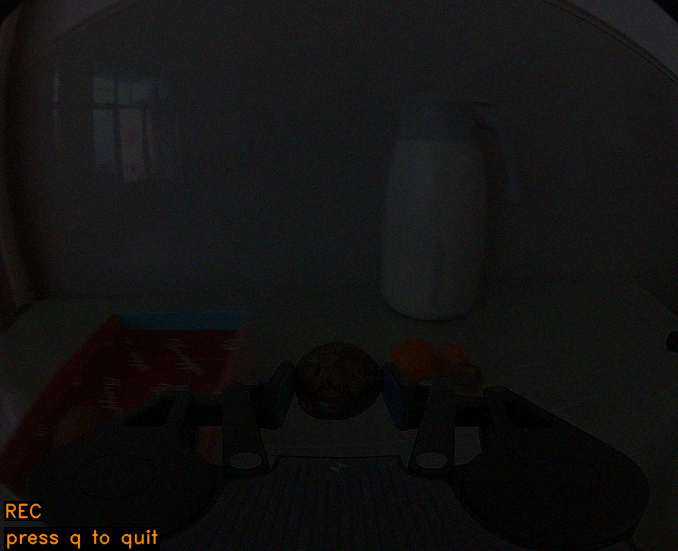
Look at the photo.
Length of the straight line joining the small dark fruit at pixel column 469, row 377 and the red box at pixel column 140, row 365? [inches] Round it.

13in

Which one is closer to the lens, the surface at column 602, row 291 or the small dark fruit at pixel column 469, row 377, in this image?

the small dark fruit at pixel column 469, row 377

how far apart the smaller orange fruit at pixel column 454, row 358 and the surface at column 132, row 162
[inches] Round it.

21in

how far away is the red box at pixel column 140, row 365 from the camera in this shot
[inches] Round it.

11in

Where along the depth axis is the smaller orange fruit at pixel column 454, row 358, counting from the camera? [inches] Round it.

11in

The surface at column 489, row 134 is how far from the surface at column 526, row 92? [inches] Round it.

4in

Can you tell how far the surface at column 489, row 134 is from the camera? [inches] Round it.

15in

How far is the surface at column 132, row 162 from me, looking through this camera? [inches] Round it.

16in

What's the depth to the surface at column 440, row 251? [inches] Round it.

13in

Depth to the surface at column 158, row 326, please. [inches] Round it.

12in

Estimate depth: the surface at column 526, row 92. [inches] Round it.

14in

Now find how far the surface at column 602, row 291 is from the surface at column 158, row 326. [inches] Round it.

26in

